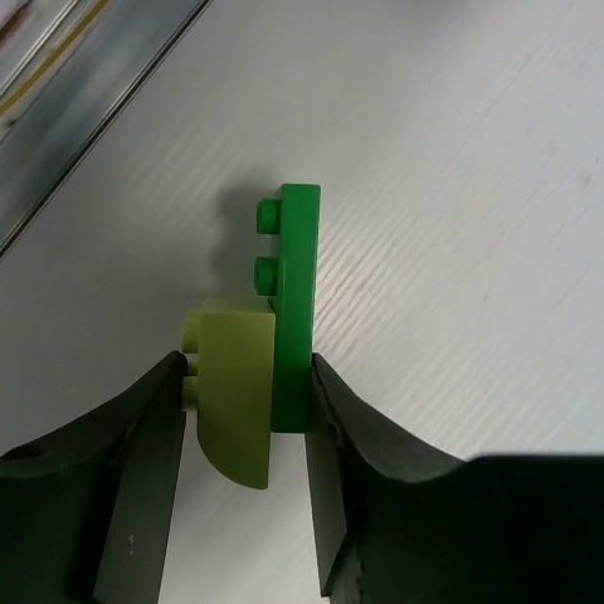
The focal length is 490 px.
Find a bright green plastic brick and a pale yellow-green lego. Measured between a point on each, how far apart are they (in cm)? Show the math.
Bright green plastic brick: at (290, 214), depth ≈ 12.5 cm
Pale yellow-green lego: at (229, 334), depth ≈ 12.4 cm
Difference across the image ≈ 3.4 cm
Depth difference = 12.5 − 12.4 = 0.1 cm
Straight-line distance = √(difference across the image² + depth difference²) = √(3.4² + 0.1²) = 3.4 cm
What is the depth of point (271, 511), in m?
0.17
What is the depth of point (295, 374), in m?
0.13
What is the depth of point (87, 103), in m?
0.15
